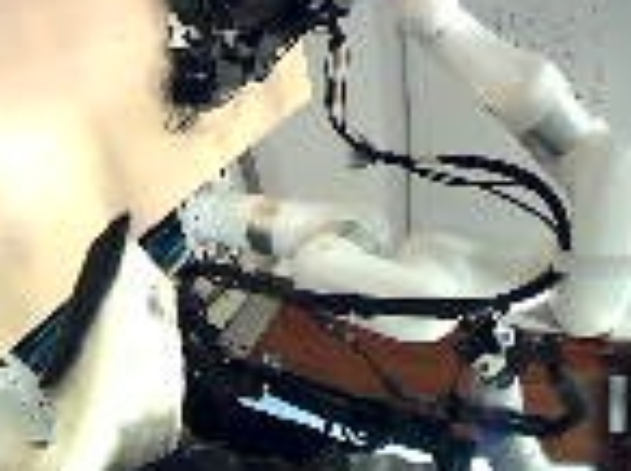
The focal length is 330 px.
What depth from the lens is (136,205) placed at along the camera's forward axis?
38.7 centimetres

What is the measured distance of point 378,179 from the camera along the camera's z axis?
4.555 ft

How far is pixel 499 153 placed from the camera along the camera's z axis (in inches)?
43.02

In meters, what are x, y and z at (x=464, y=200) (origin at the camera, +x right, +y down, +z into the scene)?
(0.605, -0.118, 1.283)

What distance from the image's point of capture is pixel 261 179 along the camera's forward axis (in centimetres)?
167.6

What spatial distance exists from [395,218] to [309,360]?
0.809 meters

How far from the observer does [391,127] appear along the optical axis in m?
1.204

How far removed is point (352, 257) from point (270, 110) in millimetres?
388

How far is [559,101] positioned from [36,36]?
53.7 cm

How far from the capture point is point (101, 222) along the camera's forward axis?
346 millimetres

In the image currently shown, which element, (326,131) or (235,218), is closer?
(235,218)

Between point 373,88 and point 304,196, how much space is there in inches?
26.39

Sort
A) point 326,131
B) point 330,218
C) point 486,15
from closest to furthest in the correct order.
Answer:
point 330,218
point 486,15
point 326,131

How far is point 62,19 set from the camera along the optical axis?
0.744 ft

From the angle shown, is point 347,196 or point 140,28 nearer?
point 140,28

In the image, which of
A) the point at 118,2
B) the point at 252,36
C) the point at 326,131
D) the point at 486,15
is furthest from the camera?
the point at 326,131

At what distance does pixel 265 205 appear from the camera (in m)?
0.512

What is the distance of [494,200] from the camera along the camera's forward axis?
1221 millimetres

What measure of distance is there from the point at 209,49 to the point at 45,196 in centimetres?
26.5

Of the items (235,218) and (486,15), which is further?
(486,15)

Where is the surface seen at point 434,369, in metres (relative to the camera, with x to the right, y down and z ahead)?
(0.563, 0.647, 1.517)

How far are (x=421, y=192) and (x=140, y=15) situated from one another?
1.228m

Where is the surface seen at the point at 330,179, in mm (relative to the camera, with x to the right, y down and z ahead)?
(72, -253, 1493)
